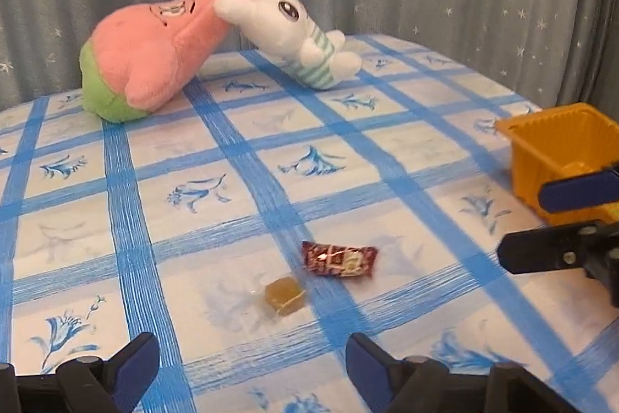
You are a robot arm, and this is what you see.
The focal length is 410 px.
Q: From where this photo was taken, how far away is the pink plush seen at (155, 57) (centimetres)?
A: 40 centimetres
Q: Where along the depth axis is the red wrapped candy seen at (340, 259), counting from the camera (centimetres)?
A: 27 centimetres
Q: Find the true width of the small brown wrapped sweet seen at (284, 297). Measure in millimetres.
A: 25 millimetres
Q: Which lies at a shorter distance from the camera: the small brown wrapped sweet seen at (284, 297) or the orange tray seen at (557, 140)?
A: the small brown wrapped sweet
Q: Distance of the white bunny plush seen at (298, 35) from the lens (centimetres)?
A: 44 centimetres
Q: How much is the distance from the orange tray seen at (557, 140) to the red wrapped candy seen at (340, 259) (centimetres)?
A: 30 centimetres
